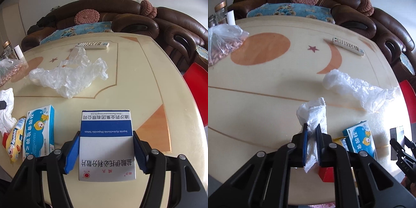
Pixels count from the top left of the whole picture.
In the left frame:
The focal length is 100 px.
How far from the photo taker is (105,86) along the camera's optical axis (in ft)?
0.70

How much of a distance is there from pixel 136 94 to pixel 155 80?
0.262 feet

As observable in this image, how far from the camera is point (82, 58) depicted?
14.7 centimetres

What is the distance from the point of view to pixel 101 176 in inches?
3.19

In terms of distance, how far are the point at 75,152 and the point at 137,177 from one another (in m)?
0.10

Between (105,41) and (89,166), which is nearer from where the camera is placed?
(89,166)

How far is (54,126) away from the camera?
16.3 centimetres

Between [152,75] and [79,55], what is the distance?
190 mm

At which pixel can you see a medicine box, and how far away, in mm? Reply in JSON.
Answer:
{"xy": [106, 144], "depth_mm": 99}

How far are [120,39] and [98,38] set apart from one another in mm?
119

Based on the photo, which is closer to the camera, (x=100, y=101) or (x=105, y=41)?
(x=100, y=101)

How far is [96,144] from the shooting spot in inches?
3.90

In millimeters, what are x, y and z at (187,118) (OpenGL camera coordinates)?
(179, -28, -151)

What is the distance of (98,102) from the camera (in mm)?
189

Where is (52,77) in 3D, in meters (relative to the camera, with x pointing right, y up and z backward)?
(-0.105, 0.056, -0.177)

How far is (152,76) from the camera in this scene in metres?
0.23

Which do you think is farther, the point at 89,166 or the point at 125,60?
the point at 125,60

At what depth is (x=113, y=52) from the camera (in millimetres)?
313
